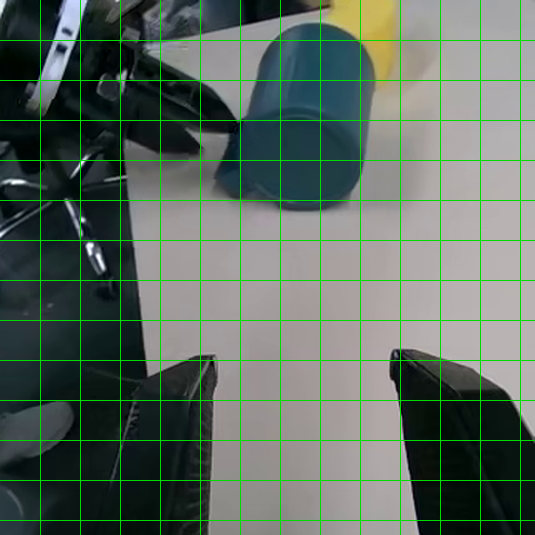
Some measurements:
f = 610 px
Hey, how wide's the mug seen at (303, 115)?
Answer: 7.1 cm
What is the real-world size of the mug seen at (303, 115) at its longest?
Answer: 11.6 cm
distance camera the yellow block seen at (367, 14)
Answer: 44.9 cm
